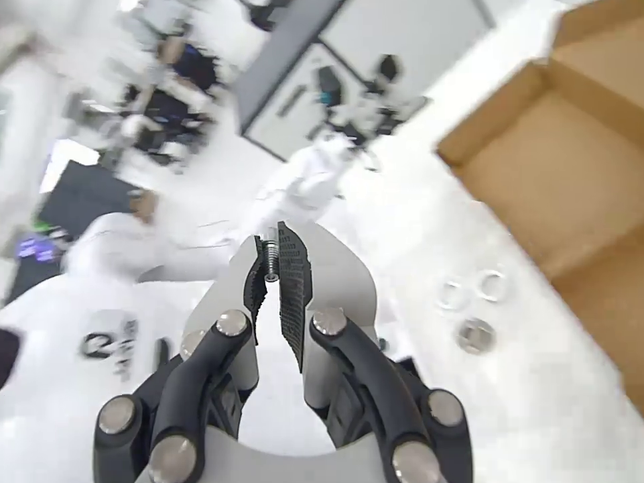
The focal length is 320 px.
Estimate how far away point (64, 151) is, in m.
5.314
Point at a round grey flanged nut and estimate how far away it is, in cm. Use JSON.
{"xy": [475, 333], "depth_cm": 48.7}
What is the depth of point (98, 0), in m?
4.469
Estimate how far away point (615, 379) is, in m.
0.356
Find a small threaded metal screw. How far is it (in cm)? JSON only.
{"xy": [269, 256], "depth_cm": 12.8}
